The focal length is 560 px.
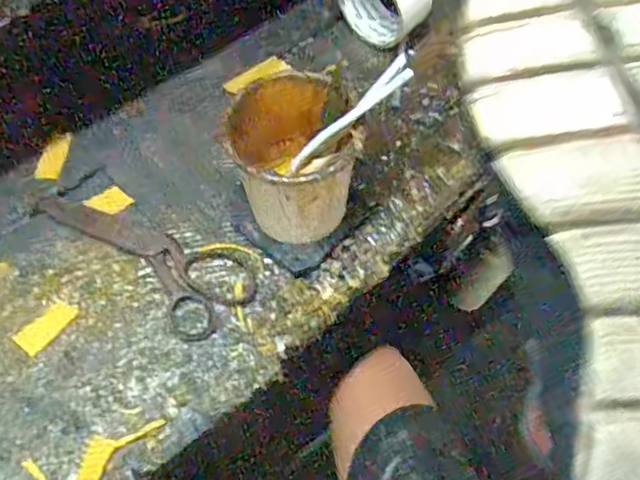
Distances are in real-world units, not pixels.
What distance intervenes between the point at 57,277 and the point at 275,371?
7.47 inches

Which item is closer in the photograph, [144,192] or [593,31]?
[593,31]

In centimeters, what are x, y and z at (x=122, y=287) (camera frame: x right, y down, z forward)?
(-15.5, 3.7, 44.2)

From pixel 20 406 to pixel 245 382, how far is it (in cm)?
15.6

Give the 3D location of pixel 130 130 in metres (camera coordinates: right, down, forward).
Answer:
(-0.171, -0.098, 0.508)

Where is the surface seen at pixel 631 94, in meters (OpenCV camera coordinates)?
(0.120, -0.056, 0.217)

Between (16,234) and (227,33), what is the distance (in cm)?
26.4

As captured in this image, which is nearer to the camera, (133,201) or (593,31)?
(593,31)

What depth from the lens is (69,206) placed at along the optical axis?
18.62 inches

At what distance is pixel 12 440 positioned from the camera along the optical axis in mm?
383

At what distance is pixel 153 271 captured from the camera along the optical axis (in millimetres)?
447

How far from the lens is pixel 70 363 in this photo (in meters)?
0.410

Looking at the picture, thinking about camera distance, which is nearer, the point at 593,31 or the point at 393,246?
the point at 593,31

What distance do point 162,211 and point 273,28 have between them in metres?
0.222

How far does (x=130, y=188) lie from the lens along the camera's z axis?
1.579ft

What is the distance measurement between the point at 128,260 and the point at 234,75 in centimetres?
21.9

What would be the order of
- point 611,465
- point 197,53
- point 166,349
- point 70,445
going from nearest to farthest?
point 611,465, point 70,445, point 166,349, point 197,53

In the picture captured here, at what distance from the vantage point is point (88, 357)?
41.3 centimetres

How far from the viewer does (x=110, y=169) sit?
48.8 cm

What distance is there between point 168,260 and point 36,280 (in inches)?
4.06

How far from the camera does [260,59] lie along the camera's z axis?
564mm

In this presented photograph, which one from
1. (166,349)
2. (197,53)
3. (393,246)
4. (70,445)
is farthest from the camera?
(197,53)

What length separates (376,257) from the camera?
46.0 cm
